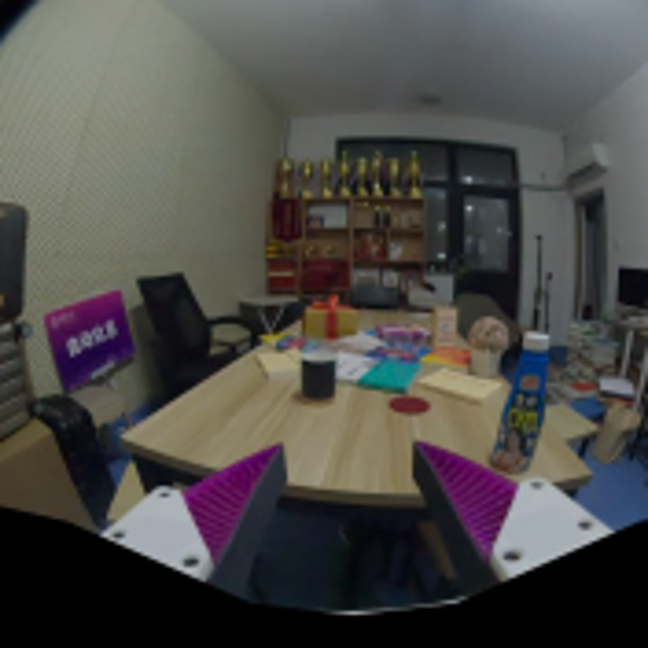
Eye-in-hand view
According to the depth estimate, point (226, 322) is 2.05 m from the camera.
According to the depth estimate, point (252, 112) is 2.83 m from the camera.
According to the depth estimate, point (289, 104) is 3.26 m from the camera.
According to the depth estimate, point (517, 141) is 3.12 m from the camera.
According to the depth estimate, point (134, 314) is 1.83 m from the camera.
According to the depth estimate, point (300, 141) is 3.77 m from the camera.
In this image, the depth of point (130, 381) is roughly 1.80 m.
